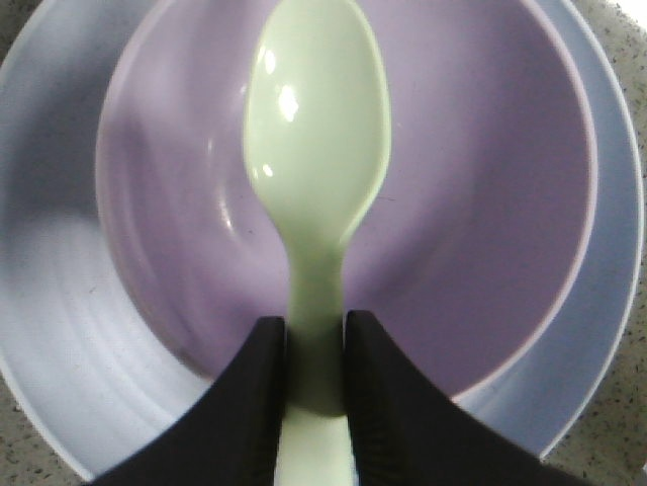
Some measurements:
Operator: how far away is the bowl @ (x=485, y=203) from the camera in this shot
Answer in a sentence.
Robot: Looking through the camera, the bowl @ (x=485, y=203) is about 172 mm away.
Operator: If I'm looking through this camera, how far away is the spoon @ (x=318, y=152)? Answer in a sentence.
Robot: The spoon @ (x=318, y=152) lies at roughly 121 mm from the camera.
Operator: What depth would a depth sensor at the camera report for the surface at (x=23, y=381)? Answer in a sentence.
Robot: The surface at (x=23, y=381) has a depth from the camera of 157 mm.
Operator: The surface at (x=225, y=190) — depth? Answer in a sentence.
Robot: The z-distance from the camera to the surface at (x=225, y=190) is 168 mm.
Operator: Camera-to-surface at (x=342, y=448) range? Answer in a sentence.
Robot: The z-distance from the camera to the surface at (x=342, y=448) is 104 mm.
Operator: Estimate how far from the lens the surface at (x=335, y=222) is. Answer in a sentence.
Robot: In camera coordinates, the surface at (x=335, y=222) has a depth of 119 mm.
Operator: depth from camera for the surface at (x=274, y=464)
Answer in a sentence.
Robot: The camera's distance to the surface at (x=274, y=464) comes out to 92 mm.
